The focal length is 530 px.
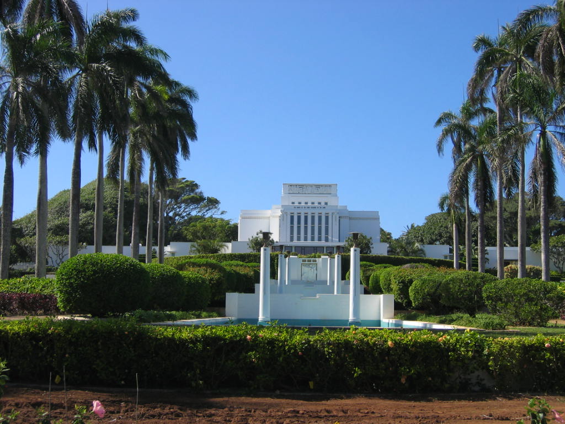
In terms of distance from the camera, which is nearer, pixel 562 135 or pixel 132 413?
pixel 132 413

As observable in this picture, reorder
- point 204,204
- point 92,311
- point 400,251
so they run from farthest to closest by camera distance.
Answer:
point 204,204 > point 400,251 > point 92,311

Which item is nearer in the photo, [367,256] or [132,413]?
[132,413]

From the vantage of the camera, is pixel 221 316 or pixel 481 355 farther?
pixel 221 316

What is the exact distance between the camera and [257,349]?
23.9ft

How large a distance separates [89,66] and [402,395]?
17924 millimetres

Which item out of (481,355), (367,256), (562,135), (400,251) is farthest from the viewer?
(400,251)

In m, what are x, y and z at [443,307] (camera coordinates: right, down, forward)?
(5.92, 3.50, 19.59)

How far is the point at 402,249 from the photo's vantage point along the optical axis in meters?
51.9

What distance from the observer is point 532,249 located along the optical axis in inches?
1871

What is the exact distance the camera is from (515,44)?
25078mm

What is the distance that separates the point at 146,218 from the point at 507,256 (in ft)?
124

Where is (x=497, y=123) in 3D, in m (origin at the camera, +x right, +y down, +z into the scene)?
(10.86, -4.47, 26.91)

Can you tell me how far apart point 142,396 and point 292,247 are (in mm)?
47659

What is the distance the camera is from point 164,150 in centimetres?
2605

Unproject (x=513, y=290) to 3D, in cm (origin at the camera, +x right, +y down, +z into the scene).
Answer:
(668, 227, 1538)

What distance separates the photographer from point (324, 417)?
6.03 meters

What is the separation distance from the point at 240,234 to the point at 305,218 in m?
8.09

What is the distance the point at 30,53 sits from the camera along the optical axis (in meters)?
18.5

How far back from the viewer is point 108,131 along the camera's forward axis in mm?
20859

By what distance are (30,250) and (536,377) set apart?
42.2 meters

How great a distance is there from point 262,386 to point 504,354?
3.34 m

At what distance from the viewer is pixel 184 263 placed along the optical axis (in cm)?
2283
